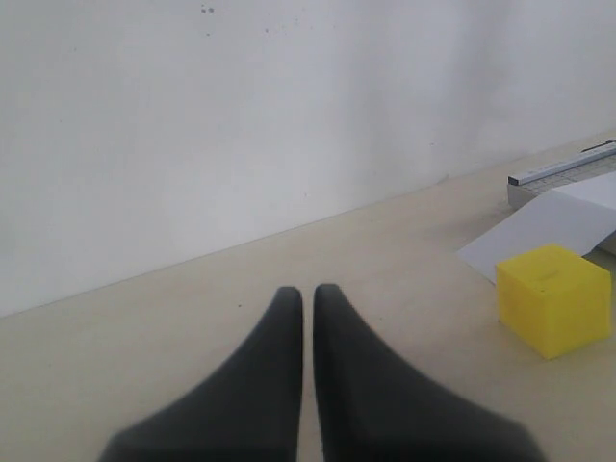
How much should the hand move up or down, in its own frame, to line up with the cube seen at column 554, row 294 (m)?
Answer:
The gripper should go 0.111 m down.
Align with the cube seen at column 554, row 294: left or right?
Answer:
For the cube seen at column 554, row 294, it's right.
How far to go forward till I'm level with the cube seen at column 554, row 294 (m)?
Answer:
Close to 0.199 m.
